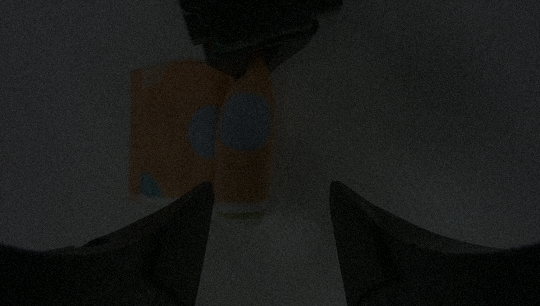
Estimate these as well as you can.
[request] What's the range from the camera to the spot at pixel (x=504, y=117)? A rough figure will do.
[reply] 20 cm
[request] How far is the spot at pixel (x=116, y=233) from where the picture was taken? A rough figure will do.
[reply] 8 cm
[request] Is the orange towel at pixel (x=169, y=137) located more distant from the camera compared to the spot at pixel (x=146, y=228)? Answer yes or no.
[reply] Yes
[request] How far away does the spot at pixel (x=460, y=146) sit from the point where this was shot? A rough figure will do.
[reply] 20 cm
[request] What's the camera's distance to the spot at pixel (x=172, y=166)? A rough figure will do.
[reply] 24 cm
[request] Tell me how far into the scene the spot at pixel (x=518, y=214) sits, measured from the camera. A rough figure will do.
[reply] 19 cm
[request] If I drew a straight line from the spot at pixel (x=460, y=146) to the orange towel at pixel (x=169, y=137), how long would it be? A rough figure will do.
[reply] 23 cm
